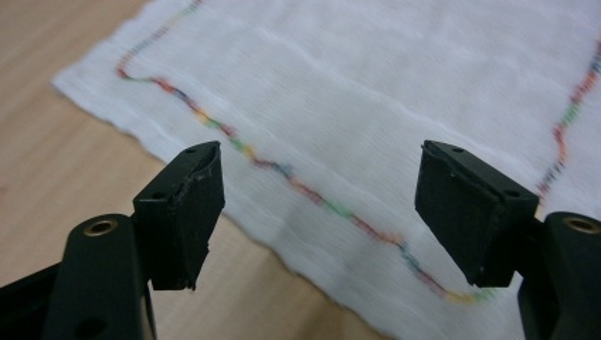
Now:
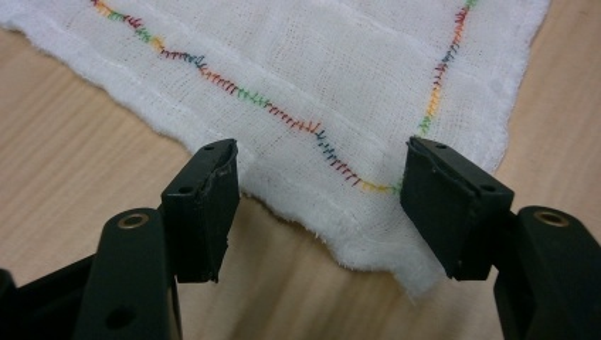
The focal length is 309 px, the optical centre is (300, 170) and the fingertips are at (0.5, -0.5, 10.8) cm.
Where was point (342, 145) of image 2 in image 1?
[424, 256]
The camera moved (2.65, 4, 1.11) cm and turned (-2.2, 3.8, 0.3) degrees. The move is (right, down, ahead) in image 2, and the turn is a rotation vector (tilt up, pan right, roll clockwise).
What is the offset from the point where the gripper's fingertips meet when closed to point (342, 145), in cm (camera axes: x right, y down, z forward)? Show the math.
Same point in image 1: (424, 256)
Lens distortion: small
With the camera's turn undone = (424, 256) rotated by (2.2, -3.8, -0.3) degrees = (400, 241)
Shift in y = 241 − 145 = 96 px
Pixels from centre = 241 − 170 = 71 px
Depth = (focal length × move down − pixels from centre × move ahead) ÷ shift = (309 × 4 − 71 × 1.11) ÷ 96 = (1236 − 78.81) ÷ 96 = 1157.19 ÷ 96 = 12.1 cm
Right of the camera = (x − centre x) × depth ÷ focal length = (342 − 300) × 12.1 ÷ 309 = 1.6 cm
Down from the camera = (y − centre y) × depth ÷ focal length = (145 − 170) × 12.1 ÷ 309 = -1.0 cm
From the fingertips = (right, down, depth) − fingertips = (1.6, -1.0, 12.1) − (0.5, -0.5, 10.8) = (1.1, -0.5, 1.3) cm
Would closing now pinch that exact spot? maybe
